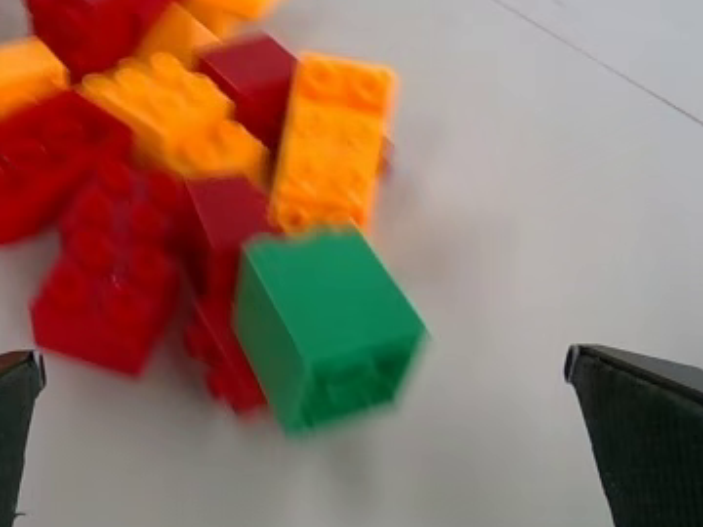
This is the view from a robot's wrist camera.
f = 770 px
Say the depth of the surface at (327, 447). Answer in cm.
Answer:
20.0 centimetres
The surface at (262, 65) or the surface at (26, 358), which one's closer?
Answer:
the surface at (26, 358)
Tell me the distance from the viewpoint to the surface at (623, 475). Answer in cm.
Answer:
9.1 centimetres
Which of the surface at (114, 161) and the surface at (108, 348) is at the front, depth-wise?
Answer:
the surface at (108, 348)
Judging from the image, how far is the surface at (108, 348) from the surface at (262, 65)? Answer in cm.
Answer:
12.0 centimetres
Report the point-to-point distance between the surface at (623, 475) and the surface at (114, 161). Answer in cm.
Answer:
18.3 centimetres
